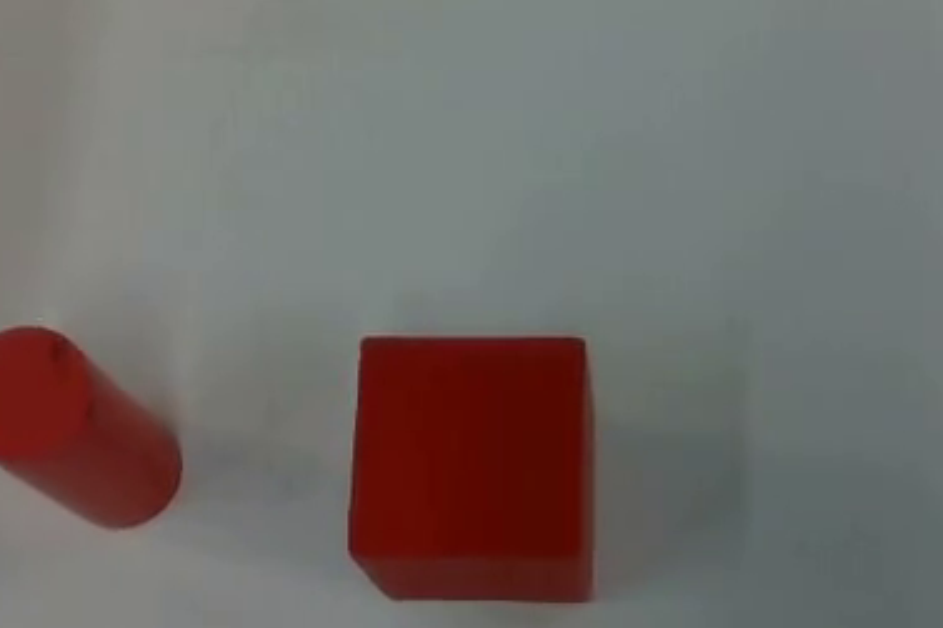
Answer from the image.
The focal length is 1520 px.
Before I pick it up, is the red cube located at 471,449 wider than 10 cm?
Answer: No.
Need depth of the red cylinder located at 38,406 from the camera.
Answer: 30.6 cm.
